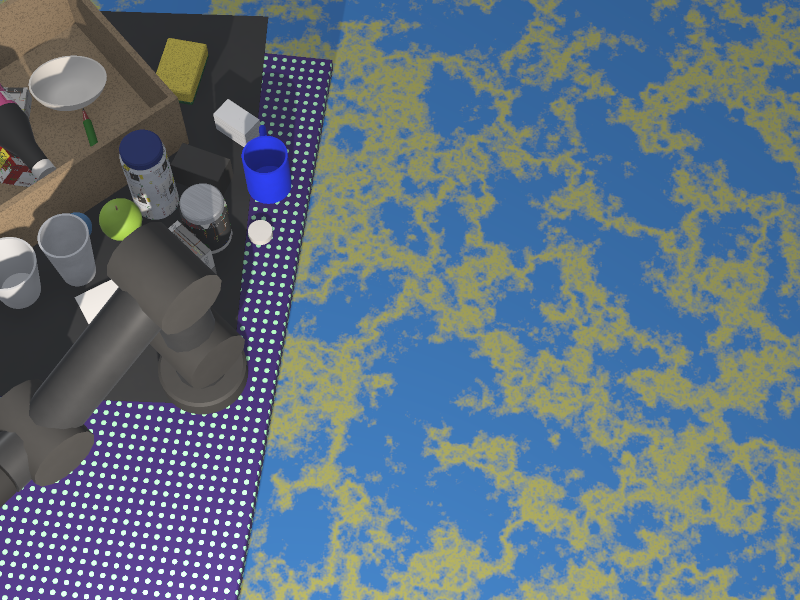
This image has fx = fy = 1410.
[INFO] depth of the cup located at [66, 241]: 2.0 meters.
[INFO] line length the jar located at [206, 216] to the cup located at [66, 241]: 0.2 meters.
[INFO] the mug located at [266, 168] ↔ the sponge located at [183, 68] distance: 0.2 meters.
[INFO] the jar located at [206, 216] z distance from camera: 1.9 meters.
